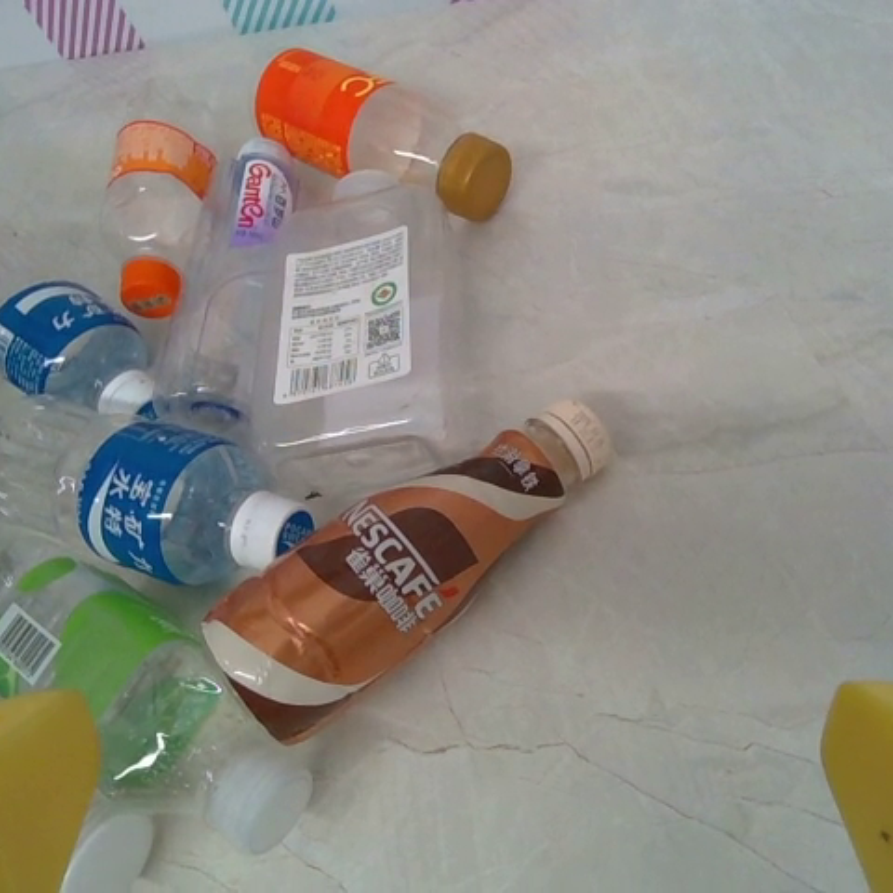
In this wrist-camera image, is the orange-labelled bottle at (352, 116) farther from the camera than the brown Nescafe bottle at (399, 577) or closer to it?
farther
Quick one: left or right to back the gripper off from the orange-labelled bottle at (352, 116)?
right
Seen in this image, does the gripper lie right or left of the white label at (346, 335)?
right
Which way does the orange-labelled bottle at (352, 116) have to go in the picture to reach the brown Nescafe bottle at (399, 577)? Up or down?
down
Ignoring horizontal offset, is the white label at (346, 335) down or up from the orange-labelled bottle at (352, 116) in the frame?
down
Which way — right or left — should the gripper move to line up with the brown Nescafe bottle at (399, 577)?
left
